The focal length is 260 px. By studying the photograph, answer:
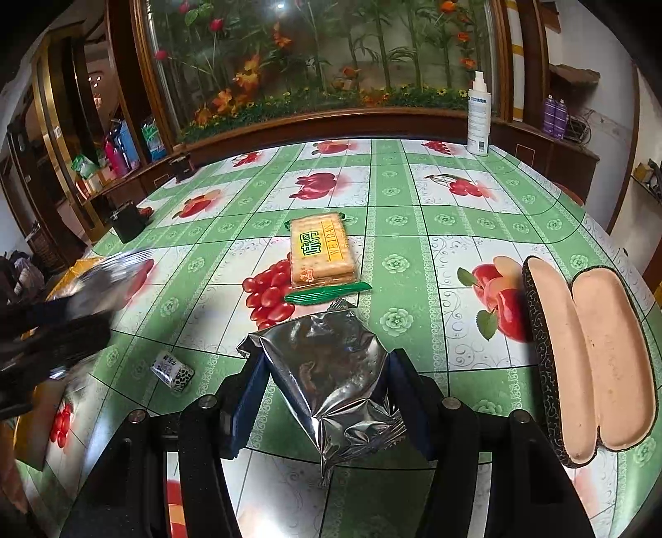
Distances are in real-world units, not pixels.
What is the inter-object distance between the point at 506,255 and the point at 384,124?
1059 millimetres

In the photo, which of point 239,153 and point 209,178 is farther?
point 239,153

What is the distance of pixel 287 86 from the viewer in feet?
3.099

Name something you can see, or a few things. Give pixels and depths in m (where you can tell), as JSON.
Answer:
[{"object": "open glasses case", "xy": [588, 356]}, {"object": "small wrapped candy", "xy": [174, 371], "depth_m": 0.144}, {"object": "white spray bottle", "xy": [478, 120], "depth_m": 0.335}, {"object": "fruit-print tablecloth", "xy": [414, 215], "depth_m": 0.253}]

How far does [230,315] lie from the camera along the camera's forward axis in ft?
0.632

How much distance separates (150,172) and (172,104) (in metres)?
0.424

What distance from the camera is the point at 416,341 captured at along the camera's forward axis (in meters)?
0.155

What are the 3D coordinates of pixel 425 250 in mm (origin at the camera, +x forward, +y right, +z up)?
(213, 88, 31)

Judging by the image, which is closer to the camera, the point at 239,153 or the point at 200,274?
the point at 200,274

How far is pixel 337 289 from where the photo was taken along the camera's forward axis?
18.1 cm

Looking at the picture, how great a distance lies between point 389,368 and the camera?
0.108 m

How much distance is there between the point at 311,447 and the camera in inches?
4.67

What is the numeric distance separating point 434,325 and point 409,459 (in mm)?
89

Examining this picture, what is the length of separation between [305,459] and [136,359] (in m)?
0.169

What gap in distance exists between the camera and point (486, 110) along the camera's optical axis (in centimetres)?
31.2

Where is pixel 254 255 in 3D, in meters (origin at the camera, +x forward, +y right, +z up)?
(0.242, -0.072, 0.029)

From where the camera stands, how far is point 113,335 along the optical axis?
0.641 feet

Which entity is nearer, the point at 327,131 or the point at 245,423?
the point at 245,423
